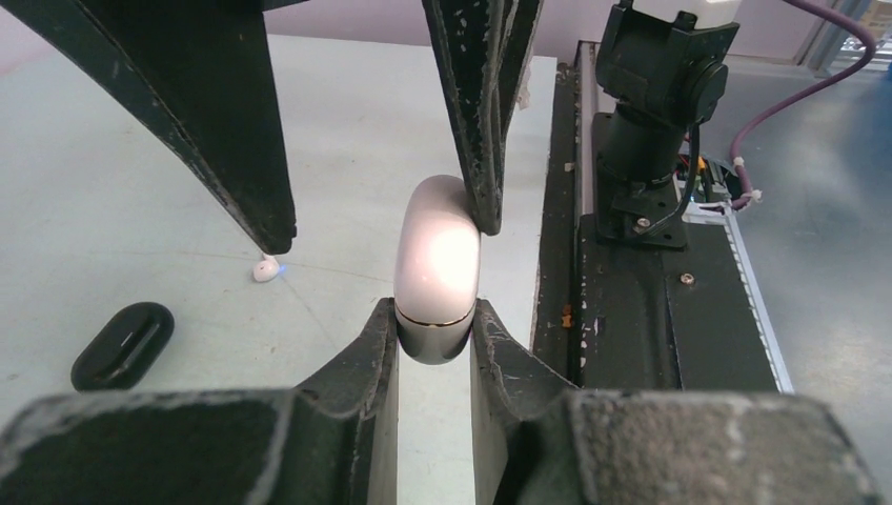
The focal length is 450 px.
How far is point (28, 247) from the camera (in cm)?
36.4
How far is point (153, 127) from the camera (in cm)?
10.8
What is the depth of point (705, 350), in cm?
29.4
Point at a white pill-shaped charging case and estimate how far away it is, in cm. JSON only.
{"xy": [437, 269], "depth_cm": 11.3}
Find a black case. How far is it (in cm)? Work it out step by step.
Position in the image: (122, 344)
Endpoints: (101, 331), (146, 370)
Size in pixels = √((146 − 101)² + (370 − 331)²) = 60 px
True size ≈ 3.9 cm
Depth = focal length × true size / size in pixels = 450 × 3.9 / 60 = 29.2 cm
